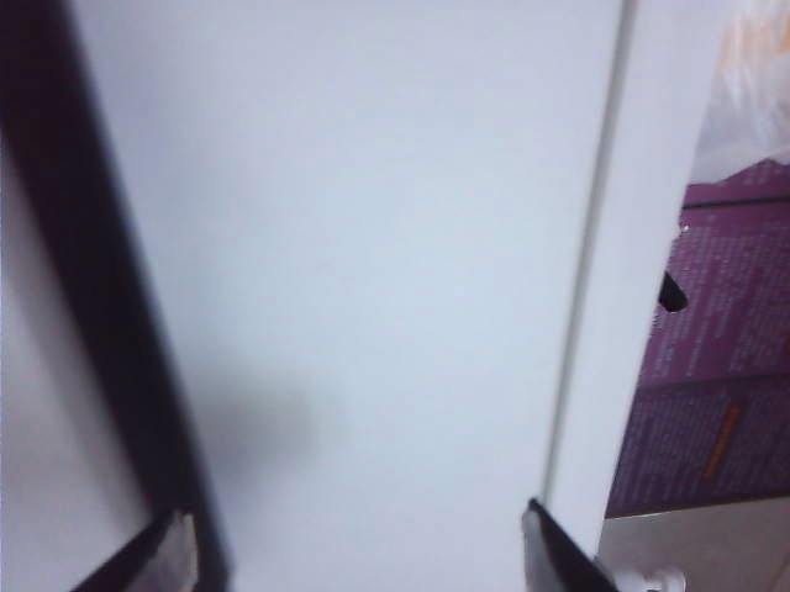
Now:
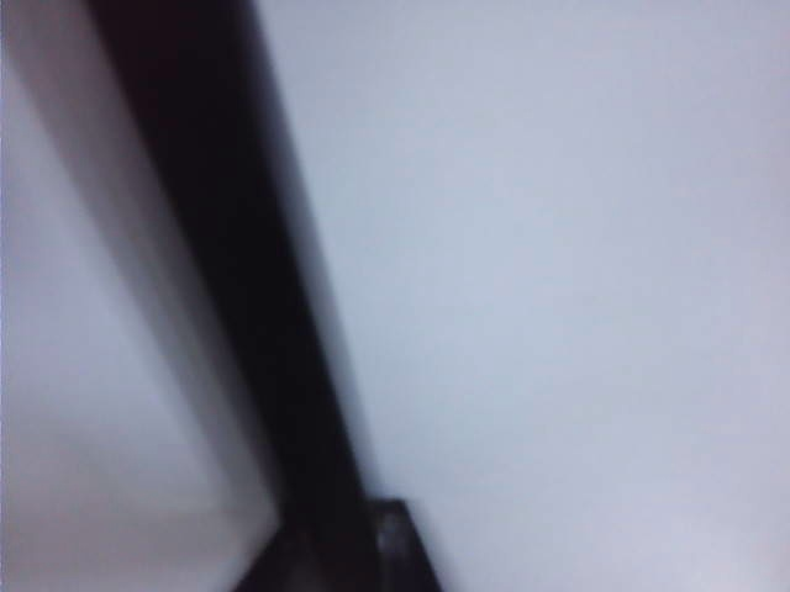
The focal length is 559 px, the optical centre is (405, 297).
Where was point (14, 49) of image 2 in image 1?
out of view
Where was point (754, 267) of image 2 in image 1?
[446, 248]
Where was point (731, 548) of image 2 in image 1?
[481, 472]
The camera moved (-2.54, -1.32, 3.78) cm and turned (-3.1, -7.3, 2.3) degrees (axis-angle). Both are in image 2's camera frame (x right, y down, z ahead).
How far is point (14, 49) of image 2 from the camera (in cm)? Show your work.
Same point in image 1: out of view, so can't triangulate
Depth: about 6.5 cm
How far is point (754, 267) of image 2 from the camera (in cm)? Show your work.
Same point in image 1: (446, 248)
Lens distortion: small
Corrected for the turn = (446, 248) rotated by (3.1, 7.3, -2.3) degrees = (516, 213)
Parallax in x = 516 - 754 = -238 px
Pixels from centre = 516 - 405 = 111 px
Depth = (focal length * move right - pixels from centre * move ahead) / parallax = (559 * (-2.54) - 111 * 3.78) / (-238) = (-1419.86 - 419.58) / (-238) = -1839.44 / (-238) = 7.7 cm
